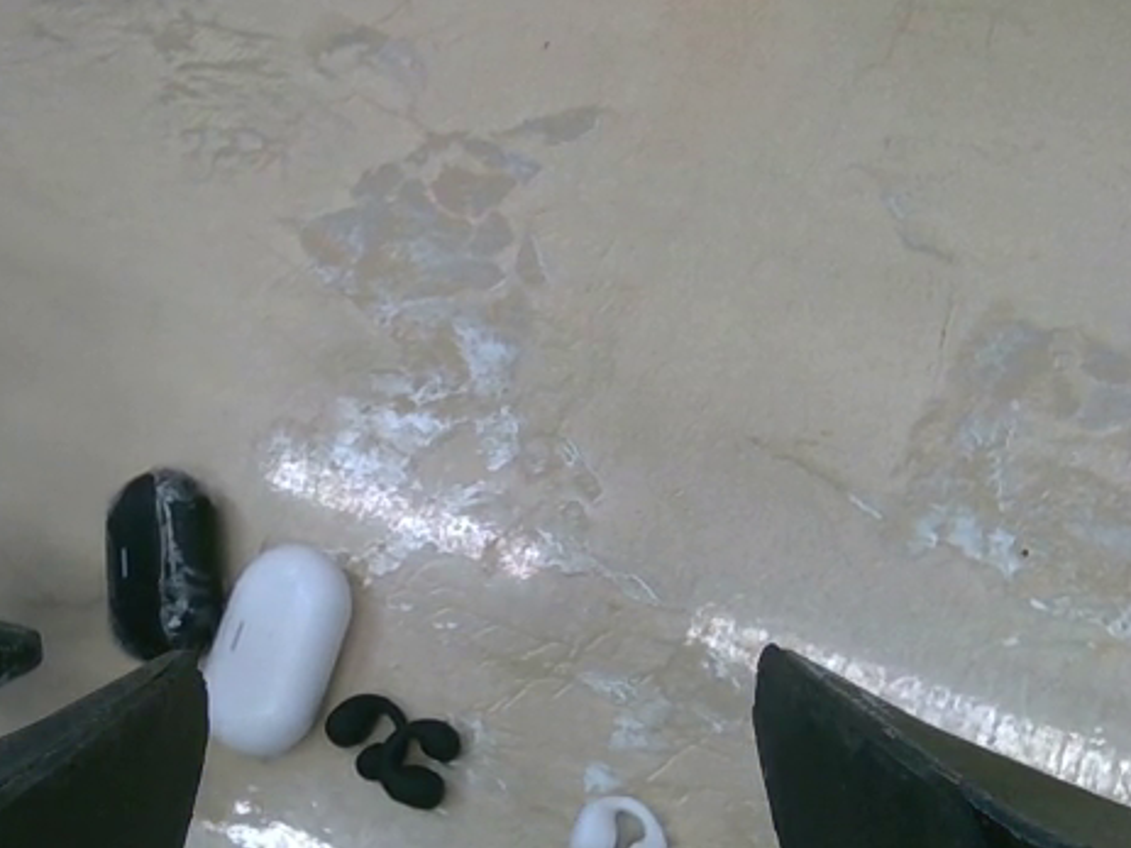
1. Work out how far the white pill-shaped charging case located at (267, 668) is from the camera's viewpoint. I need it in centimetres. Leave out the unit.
29.1
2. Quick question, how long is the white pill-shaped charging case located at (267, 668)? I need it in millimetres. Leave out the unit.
65
